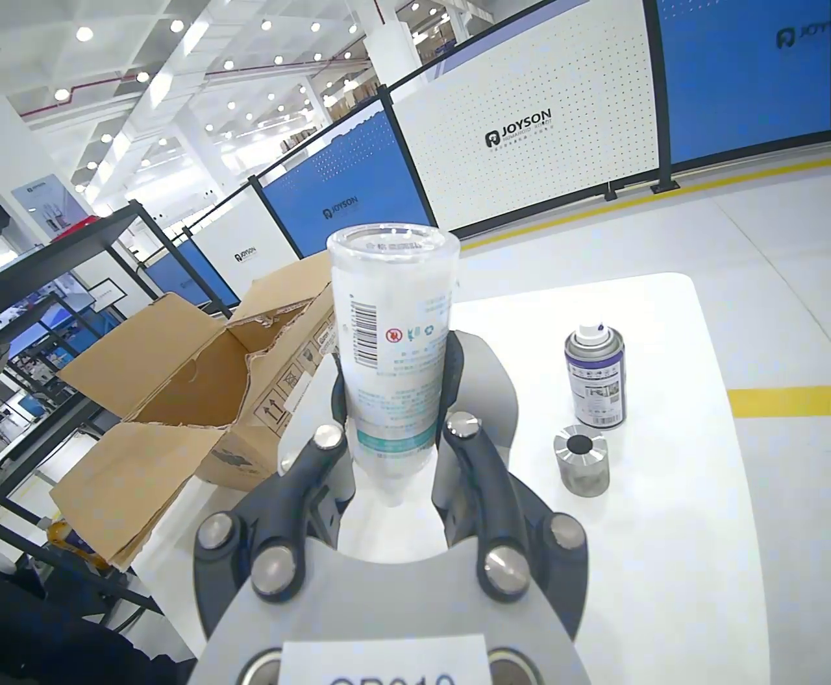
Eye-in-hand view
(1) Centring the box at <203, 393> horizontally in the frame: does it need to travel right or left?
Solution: Right
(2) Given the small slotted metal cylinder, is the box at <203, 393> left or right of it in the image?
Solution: Left
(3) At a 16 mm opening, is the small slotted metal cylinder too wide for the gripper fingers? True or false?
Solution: True
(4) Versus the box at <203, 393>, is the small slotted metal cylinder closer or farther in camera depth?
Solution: Closer
